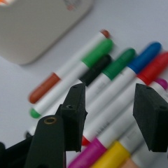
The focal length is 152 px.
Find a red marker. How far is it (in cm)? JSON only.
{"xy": [142, 79], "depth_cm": 15.7}
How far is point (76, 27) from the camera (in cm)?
23.2
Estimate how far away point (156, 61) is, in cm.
16.0
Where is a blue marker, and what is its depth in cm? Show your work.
Position in the image: (136, 63)
Edge pixels: (88, 112), (159, 43)
Size in the image = √((159 - 88)² + (112 - 43)²) = 99 px
Real size ≈ 10.9 cm
Depth = focal length · real size / size in the image = 152 · 10.9 / 99 = 16.7 cm
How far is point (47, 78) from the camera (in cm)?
20.7
